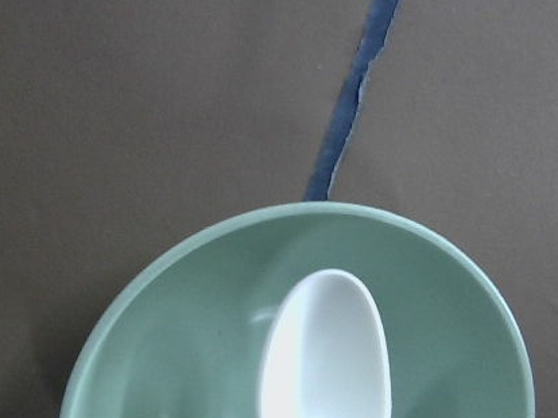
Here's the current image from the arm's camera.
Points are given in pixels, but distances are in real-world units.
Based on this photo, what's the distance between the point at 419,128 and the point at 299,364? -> Roughly 11.3 centimeters in a straight line.
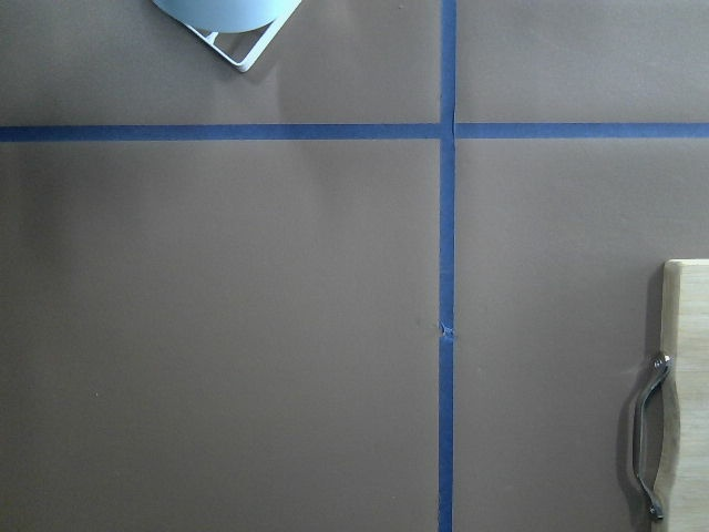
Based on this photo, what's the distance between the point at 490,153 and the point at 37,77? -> Roughly 29.4 centimeters in a straight line.
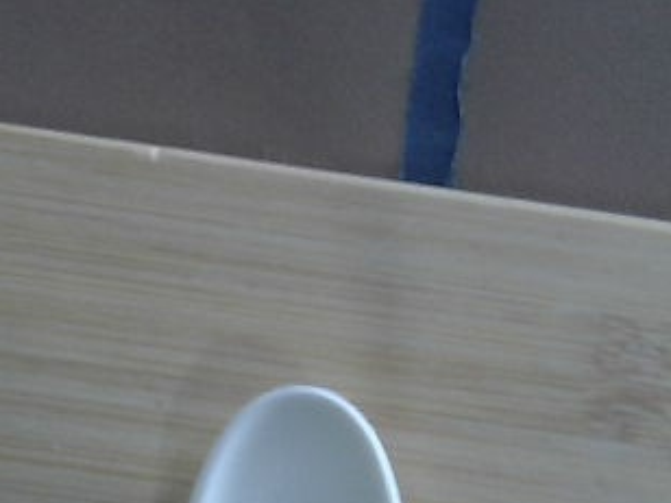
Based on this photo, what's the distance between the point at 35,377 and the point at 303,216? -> Roughly 4.8 centimeters in a straight line.
